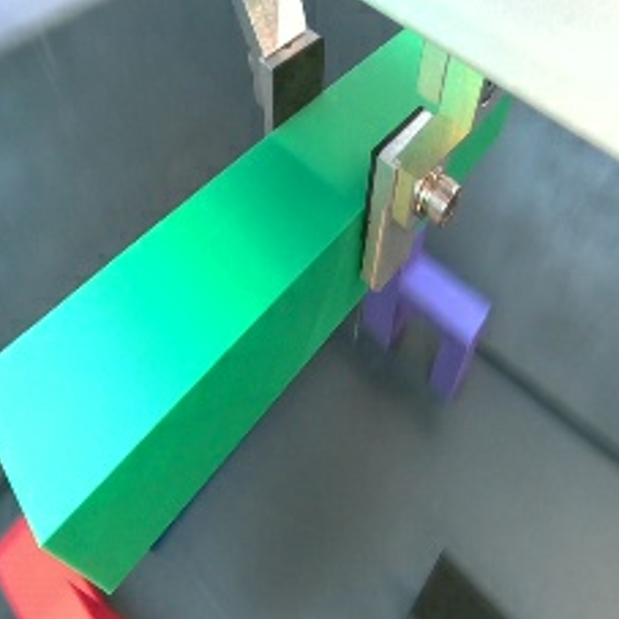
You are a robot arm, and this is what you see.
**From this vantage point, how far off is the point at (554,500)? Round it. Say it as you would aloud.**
Thirty-two centimetres

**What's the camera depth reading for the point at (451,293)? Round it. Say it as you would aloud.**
Thirty-three centimetres

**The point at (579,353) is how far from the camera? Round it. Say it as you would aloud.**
Thirty-four centimetres

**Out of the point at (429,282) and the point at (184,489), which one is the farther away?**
The point at (429,282)

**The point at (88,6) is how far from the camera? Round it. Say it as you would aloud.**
Thirty-five centimetres

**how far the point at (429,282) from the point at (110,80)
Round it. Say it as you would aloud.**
Thirty centimetres

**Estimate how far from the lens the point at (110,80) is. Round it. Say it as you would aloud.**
Thirty-seven centimetres

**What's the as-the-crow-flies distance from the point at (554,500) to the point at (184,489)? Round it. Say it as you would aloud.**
Thirty centimetres

